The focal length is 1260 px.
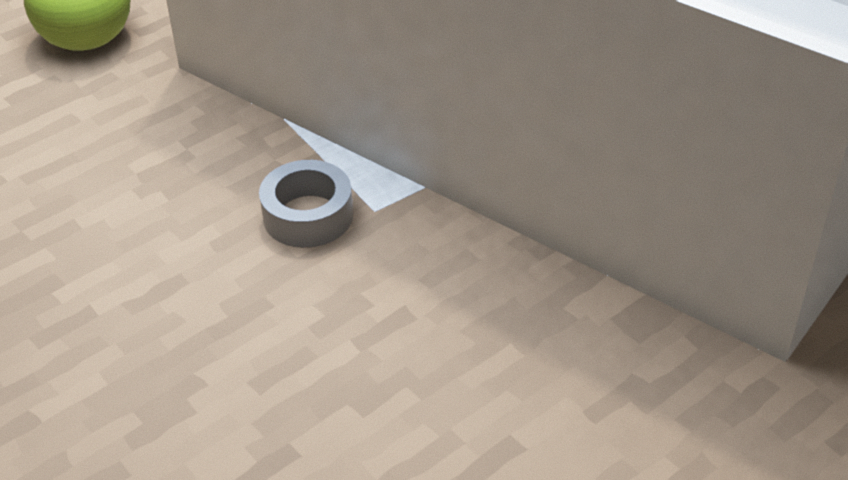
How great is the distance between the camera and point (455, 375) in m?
0.590

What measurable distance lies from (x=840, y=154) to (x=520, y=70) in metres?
0.155

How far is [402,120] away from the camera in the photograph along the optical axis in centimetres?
66.4

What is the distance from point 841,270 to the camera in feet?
2.012

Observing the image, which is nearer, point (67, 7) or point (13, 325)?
point (13, 325)

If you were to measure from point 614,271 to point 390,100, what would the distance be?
14.7 centimetres

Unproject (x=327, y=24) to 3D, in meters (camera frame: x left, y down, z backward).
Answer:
(0.050, -0.112, -0.655)

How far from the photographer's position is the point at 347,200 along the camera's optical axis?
651 mm

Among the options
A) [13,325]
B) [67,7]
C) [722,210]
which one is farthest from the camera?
[67,7]

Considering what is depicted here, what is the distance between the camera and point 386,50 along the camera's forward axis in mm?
639

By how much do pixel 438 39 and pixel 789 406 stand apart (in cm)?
23.9

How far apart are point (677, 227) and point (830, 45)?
0.127 metres

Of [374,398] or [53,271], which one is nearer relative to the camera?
[374,398]

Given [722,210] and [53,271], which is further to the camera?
[53,271]

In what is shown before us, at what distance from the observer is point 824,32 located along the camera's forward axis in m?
0.777

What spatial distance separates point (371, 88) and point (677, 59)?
192mm

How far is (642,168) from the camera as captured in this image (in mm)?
576

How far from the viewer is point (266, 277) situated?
639 millimetres

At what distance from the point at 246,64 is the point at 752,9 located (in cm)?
32.2

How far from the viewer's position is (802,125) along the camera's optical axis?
0.507 meters

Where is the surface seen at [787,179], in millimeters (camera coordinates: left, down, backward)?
(-153, -25, -528)

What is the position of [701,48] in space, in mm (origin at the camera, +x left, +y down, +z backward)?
(-114, -79, -516)

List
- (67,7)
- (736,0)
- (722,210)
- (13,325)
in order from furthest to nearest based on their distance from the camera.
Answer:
(736,0)
(67,7)
(13,325)
(722,210)
